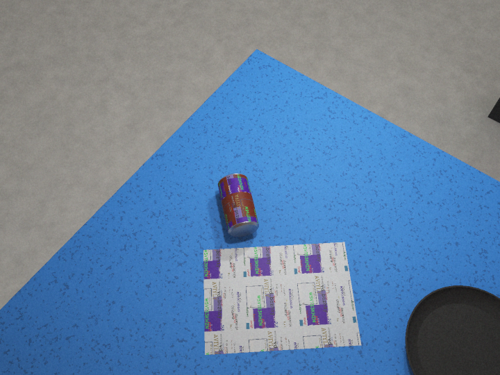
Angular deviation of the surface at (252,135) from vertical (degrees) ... 90
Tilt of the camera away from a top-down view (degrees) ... 28
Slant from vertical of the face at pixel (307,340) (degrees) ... 90
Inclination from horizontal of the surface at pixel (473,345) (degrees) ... 0
